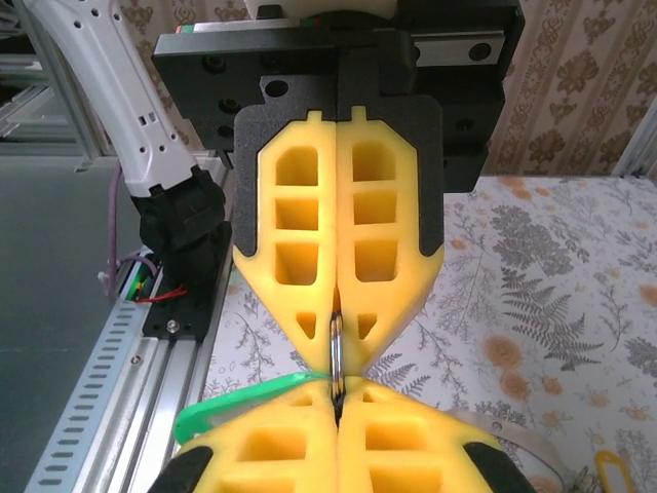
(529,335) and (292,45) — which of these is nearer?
(292,45)

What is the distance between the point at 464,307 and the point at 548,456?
0.578 ft

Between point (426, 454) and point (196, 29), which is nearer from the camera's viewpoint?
point (426, 454)

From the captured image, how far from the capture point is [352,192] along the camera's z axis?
0.097 metres

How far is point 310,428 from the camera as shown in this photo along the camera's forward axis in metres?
0.069

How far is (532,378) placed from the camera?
1.378 feet

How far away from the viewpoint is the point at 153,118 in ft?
1.265

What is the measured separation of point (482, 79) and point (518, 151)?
72.4 centimetres

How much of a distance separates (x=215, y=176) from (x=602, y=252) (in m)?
0.601

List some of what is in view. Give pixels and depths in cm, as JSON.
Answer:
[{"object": "likely yellow key", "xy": [612, 475], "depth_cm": 35.2}]

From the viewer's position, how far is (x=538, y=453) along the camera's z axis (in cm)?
36.4

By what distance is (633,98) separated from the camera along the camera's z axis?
697mm

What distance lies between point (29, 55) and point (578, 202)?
4.359 ft

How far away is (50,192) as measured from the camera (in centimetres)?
64.8

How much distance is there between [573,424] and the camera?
1.262 feet

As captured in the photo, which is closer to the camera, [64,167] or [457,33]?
[457,33]

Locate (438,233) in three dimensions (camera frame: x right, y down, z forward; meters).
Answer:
(0.025, -0.003, 0.095)

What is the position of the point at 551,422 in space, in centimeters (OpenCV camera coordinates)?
(21.4, 17.2, 38.6)
